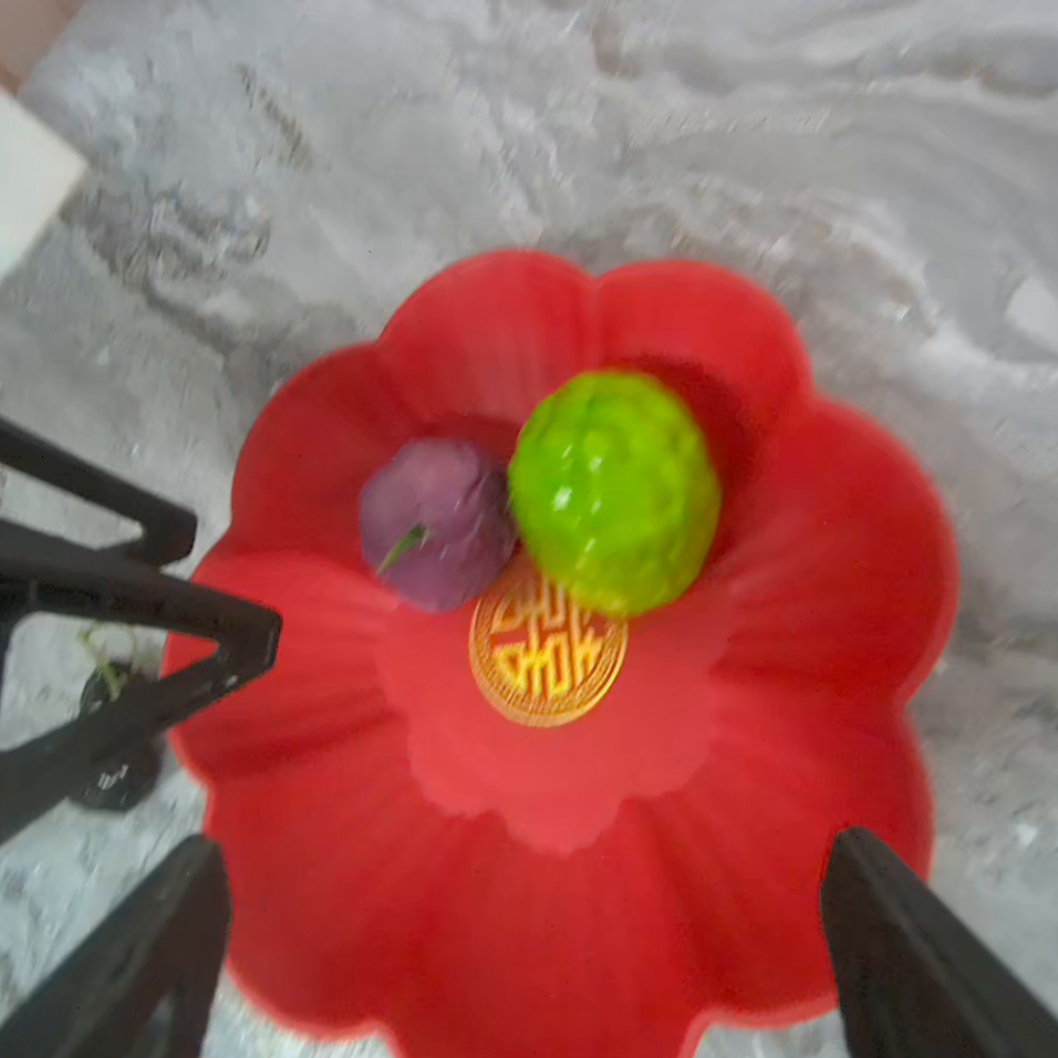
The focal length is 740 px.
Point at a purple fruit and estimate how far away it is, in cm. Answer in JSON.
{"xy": [438, 529], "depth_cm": 24.9}
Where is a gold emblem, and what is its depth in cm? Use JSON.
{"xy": [549, 649], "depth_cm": 27.4}
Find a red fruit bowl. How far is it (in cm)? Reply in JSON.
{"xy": [527, 801], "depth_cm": 25.6}
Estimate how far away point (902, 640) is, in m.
0.20
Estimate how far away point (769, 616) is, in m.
0.25
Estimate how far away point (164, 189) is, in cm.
46.0
